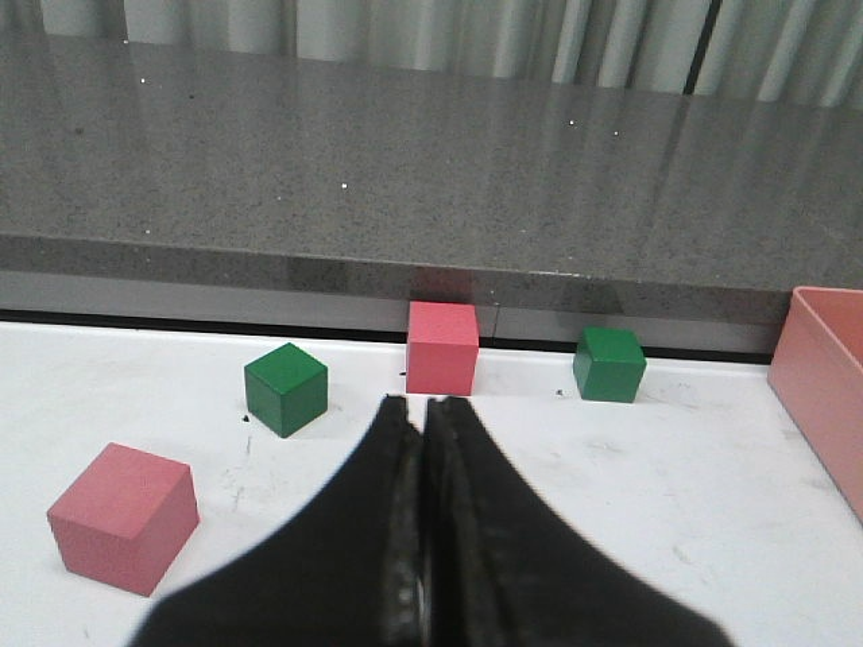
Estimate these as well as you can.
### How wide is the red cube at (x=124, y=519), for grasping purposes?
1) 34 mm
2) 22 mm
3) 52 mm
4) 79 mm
4) 79 mm

